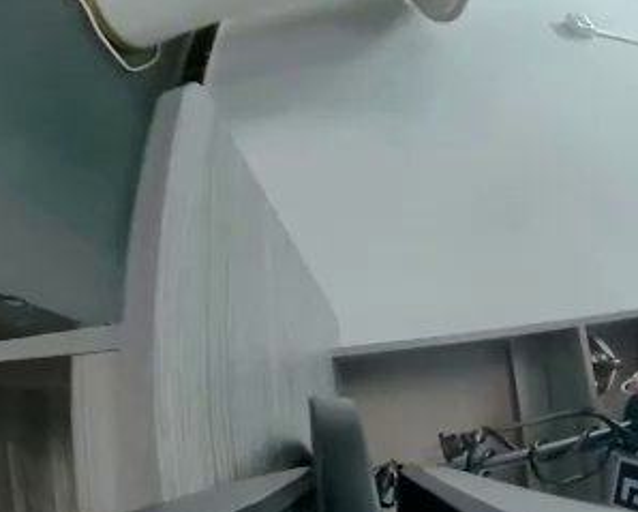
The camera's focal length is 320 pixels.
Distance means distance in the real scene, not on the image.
(1) how far away is the spot at pixel [78, 285] from the spot at pixel [213, 46]
Solution: 890 mm.
(2) Tell me how far into the scene the spot at pixel [572, 476] sits, measured from the camera.
Solution: 315 mm.
(3) The spot at pixel [514, 247] is further than the spot at pixel [583, 399] by how much?
Solution: 245 mm.
(4) What's the camera's distance to the spot at pixel [213, 46]?
Solution: 1016 mm.
(5) So which is further, the spot at pixel [604, 264] or the spot at pixel [409, 110]?
Solution: The spot at pixel [409, 110].
(6) i need the depth for the spot at pixel [78, 285]
Solution: 548 mm.
